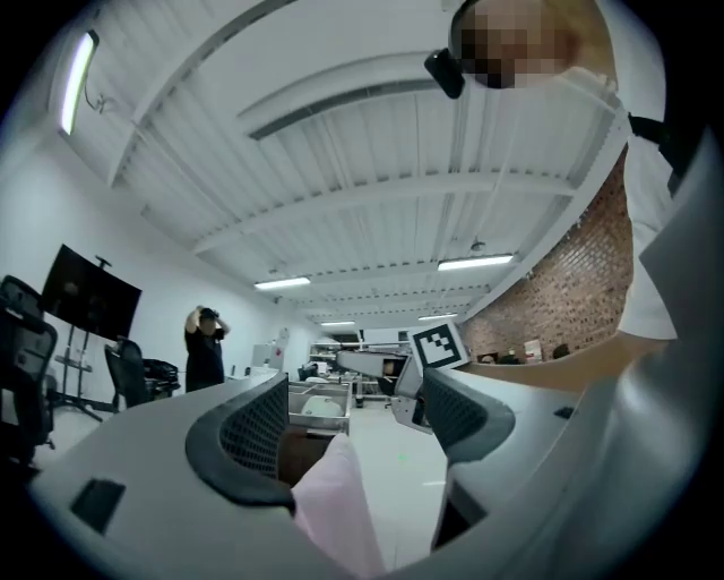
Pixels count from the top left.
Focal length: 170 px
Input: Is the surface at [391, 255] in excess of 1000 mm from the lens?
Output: yes
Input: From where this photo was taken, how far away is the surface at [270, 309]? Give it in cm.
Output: 431.8 cm
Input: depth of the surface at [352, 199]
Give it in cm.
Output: 164.2 cm
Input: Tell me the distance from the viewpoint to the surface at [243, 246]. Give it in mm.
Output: 2522 mm
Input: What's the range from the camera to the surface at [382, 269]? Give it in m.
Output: 3.269 m
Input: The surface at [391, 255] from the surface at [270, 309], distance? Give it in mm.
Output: 3495 mm
